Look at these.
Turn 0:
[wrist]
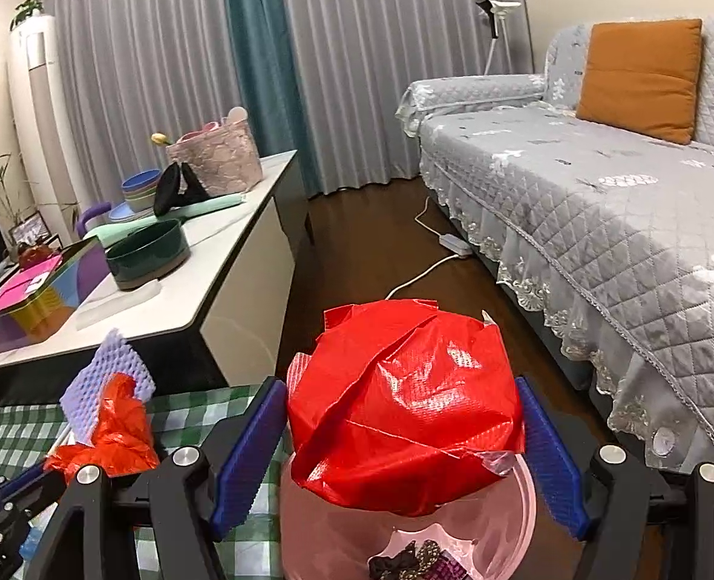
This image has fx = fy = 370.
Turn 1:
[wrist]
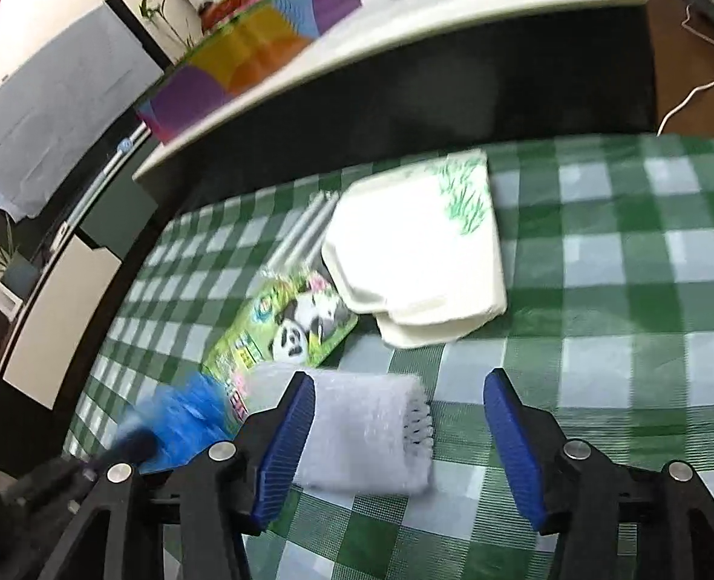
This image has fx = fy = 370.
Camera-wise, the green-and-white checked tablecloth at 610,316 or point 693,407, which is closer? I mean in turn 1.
That's point 693,407.
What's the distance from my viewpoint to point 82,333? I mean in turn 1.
Its depth is about 102.8cm.
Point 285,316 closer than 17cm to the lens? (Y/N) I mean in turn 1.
N
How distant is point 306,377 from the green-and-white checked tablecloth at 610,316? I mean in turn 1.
About 13.0cm, straight-line.
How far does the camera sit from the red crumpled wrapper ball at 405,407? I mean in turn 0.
Somewhere near 10.0cm.
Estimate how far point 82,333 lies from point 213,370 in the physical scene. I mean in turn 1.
I get 116.0cm.
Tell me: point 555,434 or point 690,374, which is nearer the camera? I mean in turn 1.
The closer one is point 555,434.
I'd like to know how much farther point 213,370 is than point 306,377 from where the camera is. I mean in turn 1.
13.5cm farther.
